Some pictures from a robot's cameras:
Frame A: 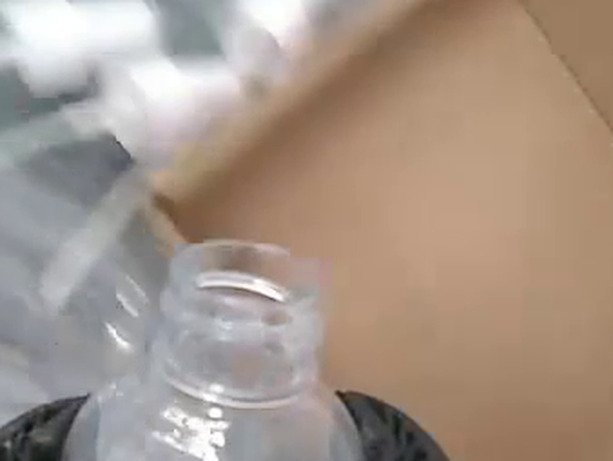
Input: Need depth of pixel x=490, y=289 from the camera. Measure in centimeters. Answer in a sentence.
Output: The camera is 29.1 centimeters from pixel x=490, y=289.
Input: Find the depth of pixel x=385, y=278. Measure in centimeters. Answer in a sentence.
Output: I'd say 28.0 centimeters.
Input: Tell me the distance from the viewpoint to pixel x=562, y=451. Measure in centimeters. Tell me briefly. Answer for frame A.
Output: Close to 28.9 centimeters.
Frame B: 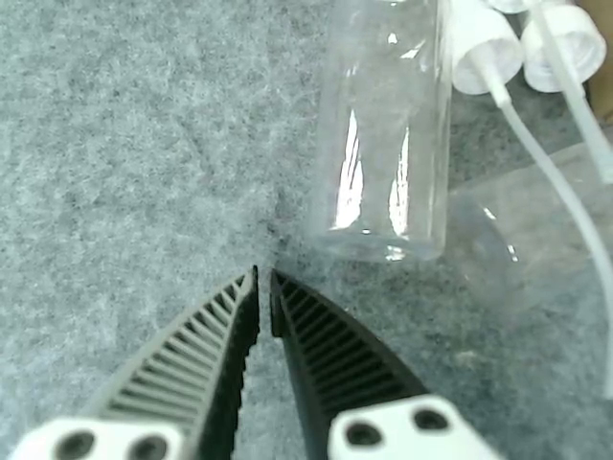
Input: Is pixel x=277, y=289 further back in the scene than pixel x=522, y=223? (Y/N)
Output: N
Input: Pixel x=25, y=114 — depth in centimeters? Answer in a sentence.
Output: That's 16.1 centimeters.
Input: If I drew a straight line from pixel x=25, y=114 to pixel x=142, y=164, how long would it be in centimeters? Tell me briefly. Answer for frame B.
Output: Straight line: 5.0 centimeters.
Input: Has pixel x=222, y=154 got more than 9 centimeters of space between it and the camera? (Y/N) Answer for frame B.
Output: Y
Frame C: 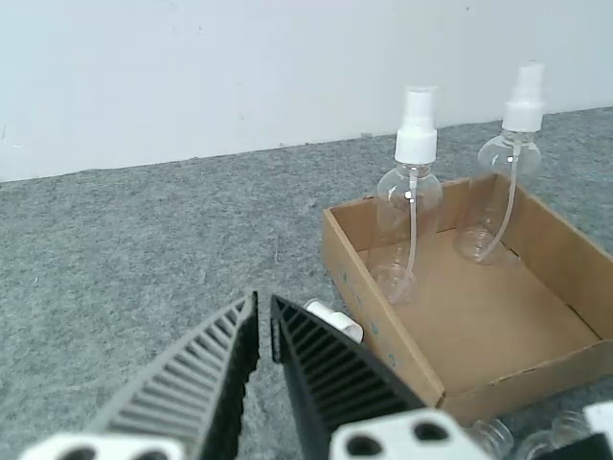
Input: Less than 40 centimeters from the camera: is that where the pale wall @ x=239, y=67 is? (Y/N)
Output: N
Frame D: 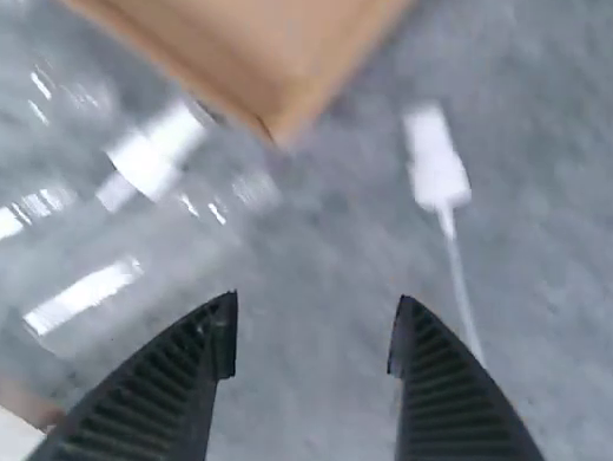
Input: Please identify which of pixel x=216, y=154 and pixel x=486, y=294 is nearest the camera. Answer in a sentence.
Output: Pixel x=216, y=154 is the nearer one.
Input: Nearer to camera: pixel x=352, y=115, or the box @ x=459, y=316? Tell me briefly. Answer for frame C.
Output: The box @ x=459, y=316, it seems.
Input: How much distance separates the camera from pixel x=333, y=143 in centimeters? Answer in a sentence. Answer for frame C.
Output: I'd estimate 59.4 centimeters.
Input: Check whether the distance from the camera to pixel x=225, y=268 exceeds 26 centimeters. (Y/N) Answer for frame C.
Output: Y
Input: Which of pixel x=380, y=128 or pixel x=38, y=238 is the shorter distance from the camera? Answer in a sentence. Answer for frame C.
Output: That's pixel x=38, y=238.
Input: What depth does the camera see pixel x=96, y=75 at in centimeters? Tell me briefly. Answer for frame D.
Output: Maybe 22.0 centimeters.
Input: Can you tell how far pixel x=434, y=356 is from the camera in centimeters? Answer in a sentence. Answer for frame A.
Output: Pixel x=434, y=356 sits about 28.2 centimeters away.
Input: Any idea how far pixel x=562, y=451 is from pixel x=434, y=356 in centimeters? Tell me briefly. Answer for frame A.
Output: Estimated: 5.8 centimeters.
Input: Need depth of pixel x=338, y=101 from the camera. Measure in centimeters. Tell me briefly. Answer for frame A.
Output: 28.1 centimeters.
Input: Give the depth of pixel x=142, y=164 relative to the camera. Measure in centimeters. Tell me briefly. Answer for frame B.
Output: Roughly 15.4 centimeters from the viewpoint.
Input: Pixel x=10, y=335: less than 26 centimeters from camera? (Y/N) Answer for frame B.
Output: Y
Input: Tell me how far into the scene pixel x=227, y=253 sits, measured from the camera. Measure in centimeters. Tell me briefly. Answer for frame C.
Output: Close to 43.5 centimeters.
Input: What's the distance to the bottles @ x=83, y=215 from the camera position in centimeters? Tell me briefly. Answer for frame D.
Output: 23.7 centimeters.
